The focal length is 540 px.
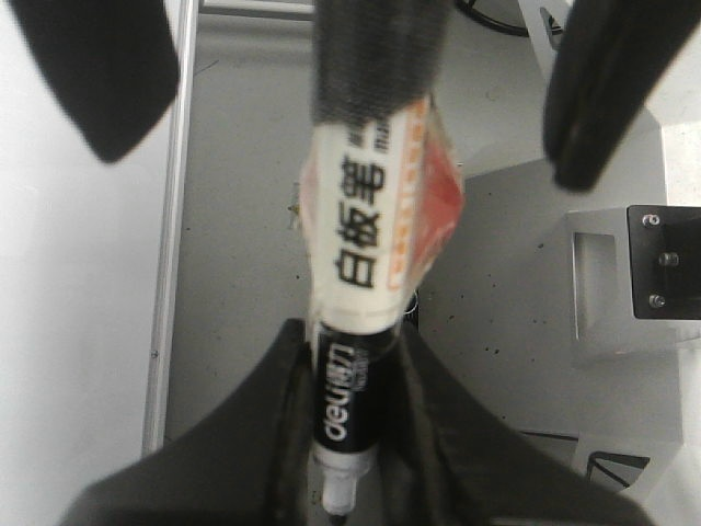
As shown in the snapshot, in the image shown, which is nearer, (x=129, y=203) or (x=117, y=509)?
(x=117, y=509)

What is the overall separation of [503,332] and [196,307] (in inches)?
24.78

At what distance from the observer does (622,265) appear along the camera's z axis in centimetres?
35.3

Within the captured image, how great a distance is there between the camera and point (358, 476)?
0.110 meters

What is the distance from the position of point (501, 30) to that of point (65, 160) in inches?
45.39

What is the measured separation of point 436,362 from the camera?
0.333 feet

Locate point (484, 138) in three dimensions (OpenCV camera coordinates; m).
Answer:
(0.301, -0.226, 1.215)

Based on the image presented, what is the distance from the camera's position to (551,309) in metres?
0.579

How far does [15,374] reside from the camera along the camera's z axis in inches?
11.84

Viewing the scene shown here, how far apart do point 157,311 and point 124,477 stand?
0.351 m

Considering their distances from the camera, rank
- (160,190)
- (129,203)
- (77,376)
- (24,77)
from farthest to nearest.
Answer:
1. (160,190)
2. (129,203)
3. (77,376)
4. (24,77)

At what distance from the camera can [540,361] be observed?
1.940 feet

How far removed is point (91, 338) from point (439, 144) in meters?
0.320

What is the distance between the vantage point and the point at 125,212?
36.8 cm

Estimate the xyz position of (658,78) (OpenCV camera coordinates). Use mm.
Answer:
(38, -20, 68)

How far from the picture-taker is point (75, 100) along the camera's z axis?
0.262ft

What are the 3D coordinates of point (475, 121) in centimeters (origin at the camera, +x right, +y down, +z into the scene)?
(28.2, -26.6, 122.0)

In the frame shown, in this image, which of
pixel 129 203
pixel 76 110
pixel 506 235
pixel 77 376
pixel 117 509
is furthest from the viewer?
pixel 506 235

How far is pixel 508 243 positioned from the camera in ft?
2.194

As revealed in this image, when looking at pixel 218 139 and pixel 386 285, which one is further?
pixel 218 139

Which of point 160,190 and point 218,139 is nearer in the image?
point 160,190

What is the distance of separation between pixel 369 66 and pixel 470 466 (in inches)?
2.09

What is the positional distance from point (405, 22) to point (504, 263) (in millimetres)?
638
